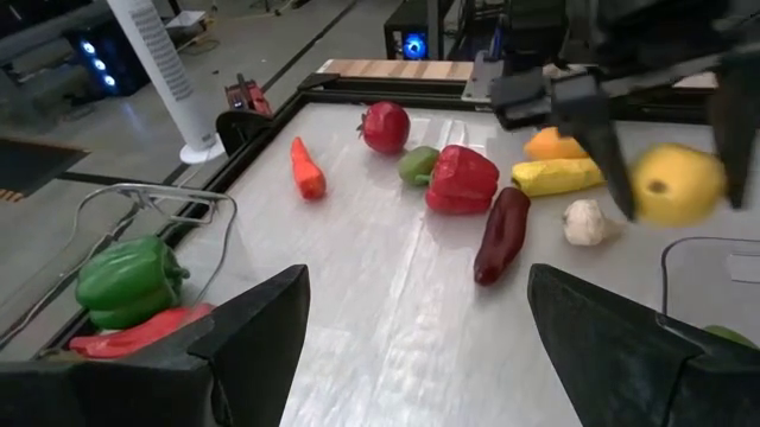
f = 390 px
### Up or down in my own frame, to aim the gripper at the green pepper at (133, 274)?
Down.

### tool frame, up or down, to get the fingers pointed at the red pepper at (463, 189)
Down.

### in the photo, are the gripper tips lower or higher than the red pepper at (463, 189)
Lower.

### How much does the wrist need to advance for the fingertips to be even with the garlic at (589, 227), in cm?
Roughly 24.5 cm.

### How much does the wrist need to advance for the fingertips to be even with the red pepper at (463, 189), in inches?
Roughly 11.8 in.

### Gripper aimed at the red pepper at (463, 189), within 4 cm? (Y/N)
N.

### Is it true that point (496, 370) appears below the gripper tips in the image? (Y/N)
Y.

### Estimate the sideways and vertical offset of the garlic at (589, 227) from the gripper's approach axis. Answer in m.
0.186 m to the right and 0.079 m down.

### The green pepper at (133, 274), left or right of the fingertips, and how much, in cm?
23.4 cm to the left.

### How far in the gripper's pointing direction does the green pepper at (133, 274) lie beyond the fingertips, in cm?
Roughly 20.5 cm.

